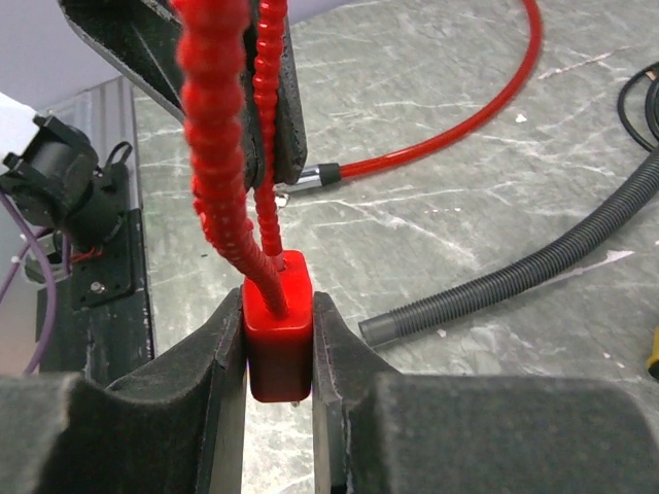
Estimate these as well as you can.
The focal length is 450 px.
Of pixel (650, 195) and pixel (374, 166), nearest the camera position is pixel (650, 195).
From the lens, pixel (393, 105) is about 53.6 cm away.
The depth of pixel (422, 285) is 41.1 cm.
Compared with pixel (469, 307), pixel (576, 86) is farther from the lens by 12.4 cm.
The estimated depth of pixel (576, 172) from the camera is 44.5 cm.
